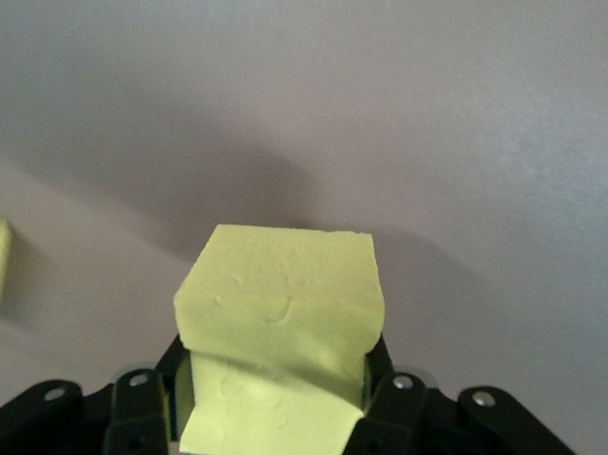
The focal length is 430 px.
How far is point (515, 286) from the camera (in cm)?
23.9
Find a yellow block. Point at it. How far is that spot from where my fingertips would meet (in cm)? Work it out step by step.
Where the fingertips would meet: pixel (282, 355), depth: about 16.4 cm
Yellow block: pixel (279, 307), depth: about 12.6 cm
Forward = object depth - fingertip depth = 12.6 - 16.4 = -3.8 cm
Right of the fingertips: about 0.2 cm
Down from the fingertips: about -2.9 cm
Straight-line distance = sqrt(forward^2 + right^2 + down^2) = sqrt((-3.8)^2 + 0.2^2 + (-2.9)^2) = 4.8 cm
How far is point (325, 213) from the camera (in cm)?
23.8
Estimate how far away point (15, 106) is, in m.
0.24
